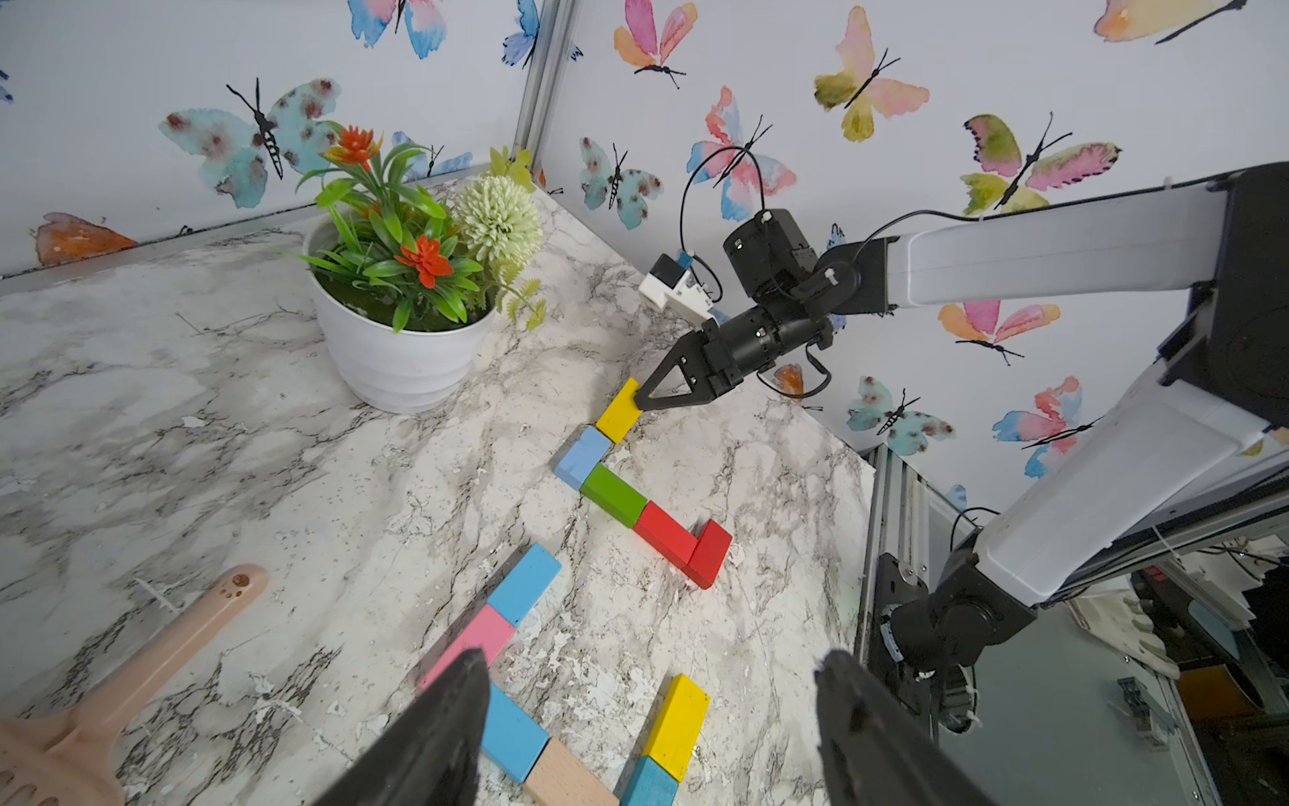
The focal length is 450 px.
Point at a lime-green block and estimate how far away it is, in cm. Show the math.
Location: (606, 488)
Endpoints: (588, 476), (640, 515)
Size in the image = sqrt((640 - 588)**2 + (515 - 476)**2) = 65 px
Actual size ~ 6.0 cm
Distance = focal length * actual size / size in the image = 450 * 6.0 / 65 = 41.5 cm
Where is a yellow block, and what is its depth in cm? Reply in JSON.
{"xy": [677, 726], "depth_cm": 34.0}
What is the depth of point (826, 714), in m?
0.088
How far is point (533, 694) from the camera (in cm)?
32.1
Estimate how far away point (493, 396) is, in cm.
44.6
